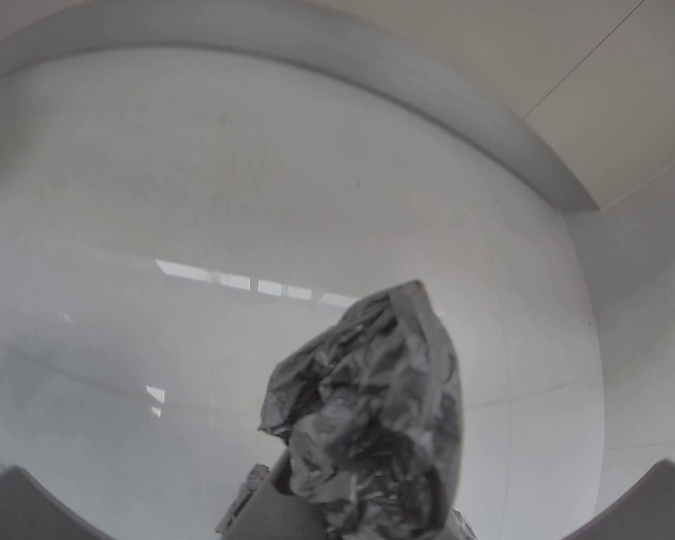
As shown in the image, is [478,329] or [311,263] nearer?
[311,263]

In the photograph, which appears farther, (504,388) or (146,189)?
(504,388)

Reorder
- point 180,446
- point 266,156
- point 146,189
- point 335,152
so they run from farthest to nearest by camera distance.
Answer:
point 335,152 > point 266,156 > point 146,189 > point 180,446

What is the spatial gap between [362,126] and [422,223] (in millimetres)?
164

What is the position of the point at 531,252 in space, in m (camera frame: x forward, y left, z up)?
(0.371, -0.367, 0.036)

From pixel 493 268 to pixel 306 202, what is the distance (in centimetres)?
26.2

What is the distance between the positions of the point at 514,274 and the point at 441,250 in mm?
165

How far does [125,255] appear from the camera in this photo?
0.136m

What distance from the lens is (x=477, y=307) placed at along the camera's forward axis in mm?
246

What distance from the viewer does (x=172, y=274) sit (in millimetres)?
146

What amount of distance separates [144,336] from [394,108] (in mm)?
469

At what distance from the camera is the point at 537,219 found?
46.5cm

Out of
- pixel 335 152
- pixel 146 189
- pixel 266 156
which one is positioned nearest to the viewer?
pixel 146 189

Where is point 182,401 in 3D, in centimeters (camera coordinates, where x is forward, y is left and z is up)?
(11.8, 9.8, -8.2)

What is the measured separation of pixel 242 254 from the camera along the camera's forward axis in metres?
0.171

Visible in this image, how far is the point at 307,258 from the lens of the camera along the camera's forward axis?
19.0 cm

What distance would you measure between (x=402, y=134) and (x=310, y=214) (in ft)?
0.779

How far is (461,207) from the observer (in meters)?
0.312

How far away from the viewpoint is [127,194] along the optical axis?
0.497 feet

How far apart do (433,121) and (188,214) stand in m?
0.443

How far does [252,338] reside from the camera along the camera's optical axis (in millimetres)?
151

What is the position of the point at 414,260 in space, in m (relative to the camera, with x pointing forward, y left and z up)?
(0.234, -0.078, 0.010)

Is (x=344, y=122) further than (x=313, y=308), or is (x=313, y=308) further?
(x=344, y=122)
